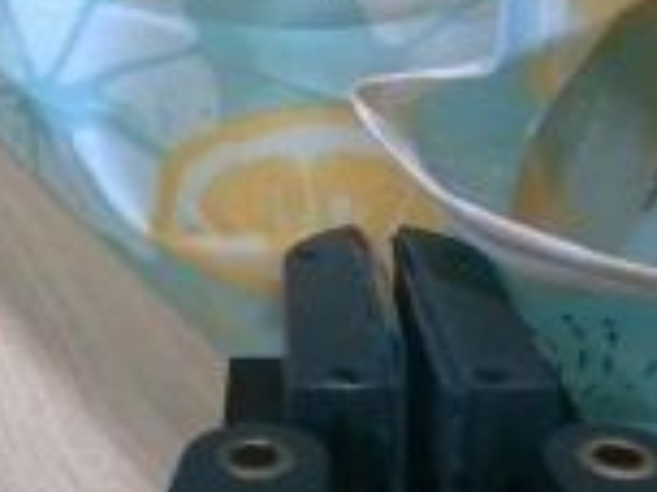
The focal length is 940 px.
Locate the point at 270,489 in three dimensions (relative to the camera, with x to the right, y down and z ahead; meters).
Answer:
(-0.004, 0.017, 0.065)

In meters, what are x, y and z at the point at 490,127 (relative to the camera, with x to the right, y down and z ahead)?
(0.020, -0.015, 0.120)

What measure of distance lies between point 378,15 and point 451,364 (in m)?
0.086

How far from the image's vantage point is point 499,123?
4.72 inches

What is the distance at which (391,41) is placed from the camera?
0.149 meters

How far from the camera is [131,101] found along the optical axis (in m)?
0.146

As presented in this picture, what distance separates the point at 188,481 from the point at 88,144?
86 mm

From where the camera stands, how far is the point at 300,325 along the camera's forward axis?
0.087 m

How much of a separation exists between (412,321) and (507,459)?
0.057 ft

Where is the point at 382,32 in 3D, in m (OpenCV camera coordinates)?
(0.008, -0.034, 0.150)

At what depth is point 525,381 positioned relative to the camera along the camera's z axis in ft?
0.250

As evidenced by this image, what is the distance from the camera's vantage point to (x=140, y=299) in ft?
0.530

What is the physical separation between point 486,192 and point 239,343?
3.7cm

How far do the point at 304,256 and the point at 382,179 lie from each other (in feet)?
0.092

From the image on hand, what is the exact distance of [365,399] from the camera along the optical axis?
0.252 feet

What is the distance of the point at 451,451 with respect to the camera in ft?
0.250

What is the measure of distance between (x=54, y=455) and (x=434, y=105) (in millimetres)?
81

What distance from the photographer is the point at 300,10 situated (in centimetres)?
15.2
